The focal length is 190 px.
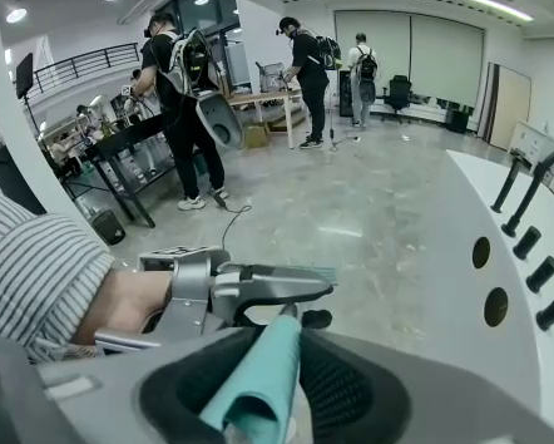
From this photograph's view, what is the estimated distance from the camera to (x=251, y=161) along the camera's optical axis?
2.417 meters

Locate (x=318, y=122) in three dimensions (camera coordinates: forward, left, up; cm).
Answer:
(237.2, -55.8, 134.2)

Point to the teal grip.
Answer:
[257, 399]

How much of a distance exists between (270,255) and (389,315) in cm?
74.0

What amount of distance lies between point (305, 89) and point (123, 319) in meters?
2.672

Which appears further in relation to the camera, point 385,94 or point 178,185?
point 385,94

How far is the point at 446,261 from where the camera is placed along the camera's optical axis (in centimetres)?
65.6

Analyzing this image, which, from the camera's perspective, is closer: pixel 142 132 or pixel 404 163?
pixel 142 132

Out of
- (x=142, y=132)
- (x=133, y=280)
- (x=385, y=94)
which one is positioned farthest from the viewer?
(x=385, y=94)

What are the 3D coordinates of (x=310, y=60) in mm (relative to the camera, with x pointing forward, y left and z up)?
(1855, -383, 1896)

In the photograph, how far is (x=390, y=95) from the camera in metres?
3.605

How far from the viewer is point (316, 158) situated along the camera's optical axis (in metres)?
2.225

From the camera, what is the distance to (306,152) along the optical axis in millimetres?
2434

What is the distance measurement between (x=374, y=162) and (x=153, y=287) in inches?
93.03

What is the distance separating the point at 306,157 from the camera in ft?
7.553

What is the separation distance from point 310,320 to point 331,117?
4.626 metres

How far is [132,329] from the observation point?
0.354 feet

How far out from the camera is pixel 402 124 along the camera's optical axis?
3430 millimetres
